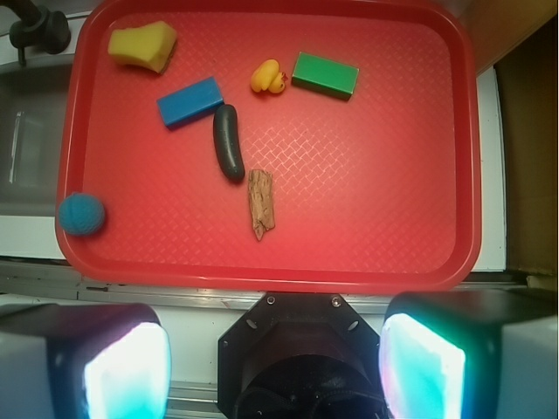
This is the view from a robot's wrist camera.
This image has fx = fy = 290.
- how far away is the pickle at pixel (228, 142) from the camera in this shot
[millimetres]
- 279 millimetres
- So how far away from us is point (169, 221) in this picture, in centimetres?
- 29.4 centimetres
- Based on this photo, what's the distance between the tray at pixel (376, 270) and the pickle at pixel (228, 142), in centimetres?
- 19.4 centimetres
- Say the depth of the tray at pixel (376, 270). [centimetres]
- 28.8 centimetres
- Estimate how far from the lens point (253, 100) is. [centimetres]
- 30.1 centimetres
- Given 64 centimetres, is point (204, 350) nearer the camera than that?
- Yep
